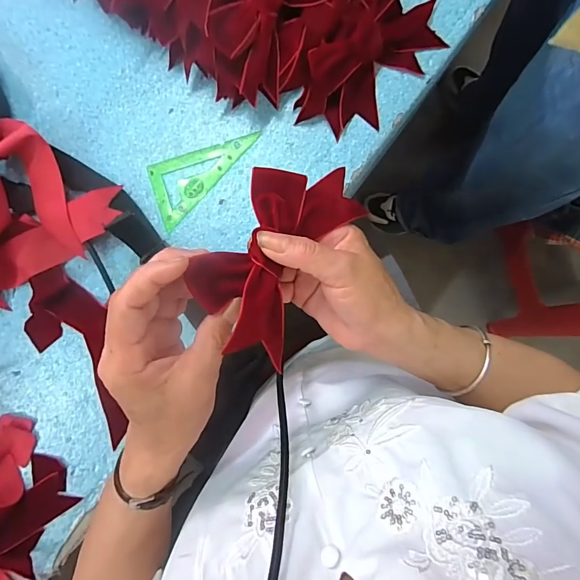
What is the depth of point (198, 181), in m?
0.372
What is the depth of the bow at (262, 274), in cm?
26.2
